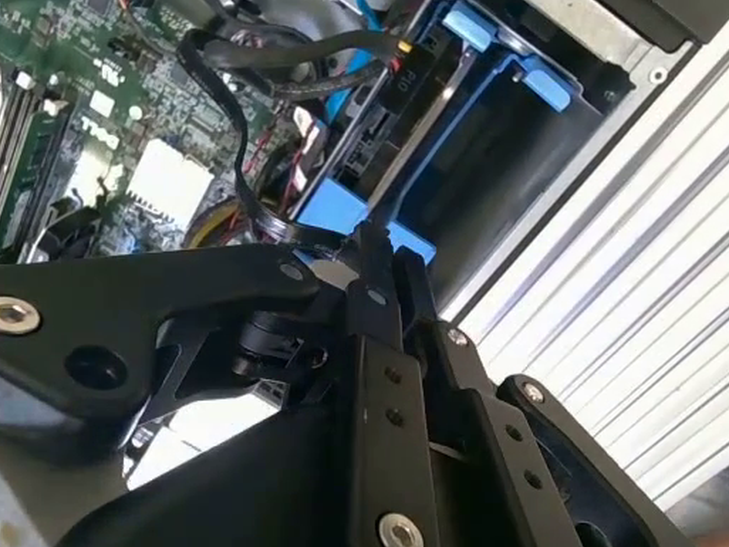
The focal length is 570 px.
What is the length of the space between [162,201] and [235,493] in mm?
325

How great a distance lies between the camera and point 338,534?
6.4 cm

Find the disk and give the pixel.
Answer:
[390, 132]

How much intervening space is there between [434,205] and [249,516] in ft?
0.977

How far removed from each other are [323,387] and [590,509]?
5.3 centimetres

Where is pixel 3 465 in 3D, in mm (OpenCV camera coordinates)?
(-42, 22, 64)

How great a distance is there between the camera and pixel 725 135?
1.059ft

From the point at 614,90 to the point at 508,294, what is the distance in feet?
0.731

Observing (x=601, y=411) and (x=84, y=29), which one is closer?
(x=84, y=29)

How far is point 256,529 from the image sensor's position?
0.216 ft

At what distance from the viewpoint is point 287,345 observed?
0.109 meters

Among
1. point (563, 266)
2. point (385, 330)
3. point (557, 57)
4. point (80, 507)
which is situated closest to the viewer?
point (80, 507)

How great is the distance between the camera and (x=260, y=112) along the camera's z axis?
0.336 metres

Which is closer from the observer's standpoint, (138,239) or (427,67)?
(427,67)

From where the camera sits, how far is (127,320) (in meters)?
0.079

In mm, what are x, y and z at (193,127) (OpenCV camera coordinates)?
(-104, -90, 346)

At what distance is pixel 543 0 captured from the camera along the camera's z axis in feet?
0.526

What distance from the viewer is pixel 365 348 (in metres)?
0.096
